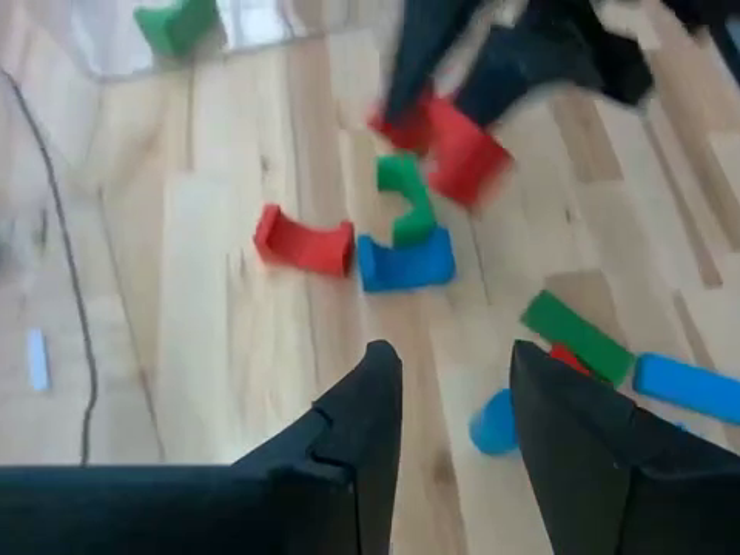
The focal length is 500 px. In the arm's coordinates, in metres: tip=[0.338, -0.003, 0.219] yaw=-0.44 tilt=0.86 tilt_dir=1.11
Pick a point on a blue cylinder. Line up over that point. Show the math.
Blue cylinder: at (494, 424)
Where the gripper would land: (422, 490)
Offset right in the picture ≈ 0.040 m
Offset up in the picture ≈ 0.031 m
Picture right, in the arm's axes = (cos(yaw), sin(yaw)) = (cos(-0.44), sin(-0.44)) = (0.905, -0.426)
Picture up, in the arm's axes = (-sin(yaw), cos(yaw)) = (0.426, 0.905)
Move = offset right × picture right + offset up × picture up = 0.040 × (0.905, -0.426) + 0.031 × (0.426, 0.905) = (0.049, 0.011) m
Goal = tip + move = (0.338, -0.003) + (0.049, 0.011) = (0.387, 0.008) m
Distance to move = √(0.049² + 0.011²) = 0.050 m
Lined up already (within 0.02 m)? 0.050 ≥ 0.02, so no
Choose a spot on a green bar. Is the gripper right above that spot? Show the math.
Green bar: at (575, 339)
Where the gripper would land: (422, 490)
Offset right in the picture ≈ 0.101 m
Offset up in the picture ≈ 0.089 m
Picture right, in the arm's axes = (cos(yaw), sin(yaw)) = (cos(-0.44), sin(-0.44)) = (0.905, -0.426)
Picture up, in the arm's axes = (-sin(yaw), cos(yaw)) = (0.426, 0.905)
Move = offset right × picture right + offset up × picture up = 0.101 × (0.905, -0.426) + 0.089 × (0.426, 0.905) = (0.129, 0.038) m
Goal = tip + move = (0.338, -0.003) + (0.129, 0.038) = (0.467, 0.035) m
Distance to move = √(0.129² + 0.038²) = 0.134 m
Lined up (within 0.02 m)? 0.134 ≥ 0.02, so no
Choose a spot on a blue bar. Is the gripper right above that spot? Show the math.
Blue bar: at (697, 384)
Where the gripper would land: (422, 490)
Offset right in the picture ≈ 0.175 m
Offset up in the picture ≈ 0.060 m
Picture right, in the arm's axes = (cos(yaw), sin(yaw)) = (cos(-0.44), sin(-0.44)) = (0.905, -0.426)
Picture up, in the arm's axes = (-sin(yaw), cos(yaw)) = (0.426, 0.905)
Move = offset right × picture right + offset up × picture up = 0.175 × (0.905, -0.426) + 0.060 × (0.426, 0.905) = (0.184, -0.020) m
Goal = tip + move = (0.338, -0.003) + (0.184, -0.020) = (0.522, -0.023) m
Distance to move = √(0.184² + (-0.020)²) = 0.185 m
Lined up (within 0.02 m)? 0.185 ≥ 0.02, so no
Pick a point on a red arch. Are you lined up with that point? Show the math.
Red arch: at (302, 244)
Where the gripper would land: (422, 490)
Offset right in the picture ≈ -0.080 m
Offset up in the picture ≈ 0.154 m
Picture right, in the arm's axes = (cos(yaw), sin(yaw)) = (cos(-0.44), sin(-0.44)) = (0.905, -0.426)
Picture up, in the arm's axes = (-sin(yaw), cos(yaw)) = (0.426, 0.905)
Move = offset right × picture right + offset up × picture up = -0.080 × (0.905, -0.426) + 0.154 × (0.426, 0.905) = (-0.007, 0.173) m
Goal = tip + move = (0.338, -0.003) + (-0.007, 0.173) = (0.331, 0.170) m
Distance to move = √((-0.007)² + 0.173²) = 0.173 m
Lined up (within 0.02 m)? 0.173 ≥ 0.02, so no
